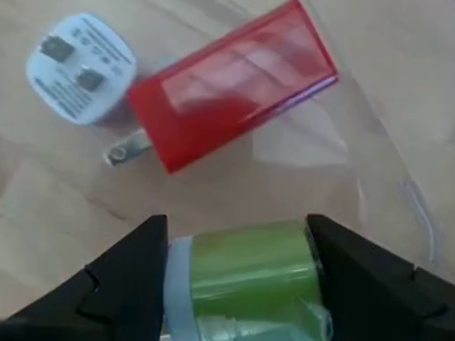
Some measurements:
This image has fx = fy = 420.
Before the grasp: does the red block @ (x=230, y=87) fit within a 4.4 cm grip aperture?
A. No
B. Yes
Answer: B.
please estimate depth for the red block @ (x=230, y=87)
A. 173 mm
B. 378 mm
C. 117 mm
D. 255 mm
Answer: C.
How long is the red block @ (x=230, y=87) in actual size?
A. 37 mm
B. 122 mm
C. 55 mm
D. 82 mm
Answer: C.
